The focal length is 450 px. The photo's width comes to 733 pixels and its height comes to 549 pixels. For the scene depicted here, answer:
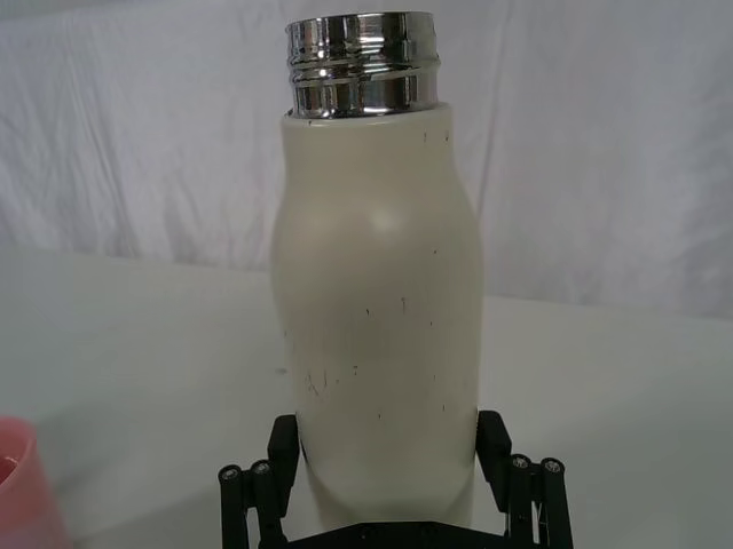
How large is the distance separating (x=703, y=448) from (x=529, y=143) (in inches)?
11.50

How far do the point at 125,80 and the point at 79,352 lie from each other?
0.359 metres

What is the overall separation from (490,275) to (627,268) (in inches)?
5.32

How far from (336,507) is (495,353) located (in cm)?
24.0

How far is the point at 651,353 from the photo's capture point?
346 millimetres

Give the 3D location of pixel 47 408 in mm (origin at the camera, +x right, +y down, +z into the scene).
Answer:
(-246, 97, 340)

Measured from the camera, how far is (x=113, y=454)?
0.956ft

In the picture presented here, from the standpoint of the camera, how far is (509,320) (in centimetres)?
40.7

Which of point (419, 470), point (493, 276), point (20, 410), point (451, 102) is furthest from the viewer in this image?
point (493, 276)

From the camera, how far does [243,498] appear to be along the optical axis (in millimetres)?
141

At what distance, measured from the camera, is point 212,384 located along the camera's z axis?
35.2 centimetres

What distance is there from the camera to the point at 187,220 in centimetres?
62.5

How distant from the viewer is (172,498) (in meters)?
0.258

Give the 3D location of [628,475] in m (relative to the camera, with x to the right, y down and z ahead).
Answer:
(0.144, 0.108, 0.249)

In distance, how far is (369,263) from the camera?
11.2 centimetres

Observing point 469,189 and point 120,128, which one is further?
point 120,128

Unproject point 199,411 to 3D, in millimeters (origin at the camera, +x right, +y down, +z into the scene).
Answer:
(-123, 94, 325)

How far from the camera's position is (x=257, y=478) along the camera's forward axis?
5.68 inches

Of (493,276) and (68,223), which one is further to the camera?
(68,223)

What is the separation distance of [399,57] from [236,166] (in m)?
0.494

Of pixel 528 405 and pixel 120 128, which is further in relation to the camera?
pixel 120 128

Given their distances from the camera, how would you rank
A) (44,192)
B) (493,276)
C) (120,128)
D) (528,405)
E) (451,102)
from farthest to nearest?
1. (44,192)
2. (120,128)
3. (493,276)
4. (451,102)
5. (528,405)

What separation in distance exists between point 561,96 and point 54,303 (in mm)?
577
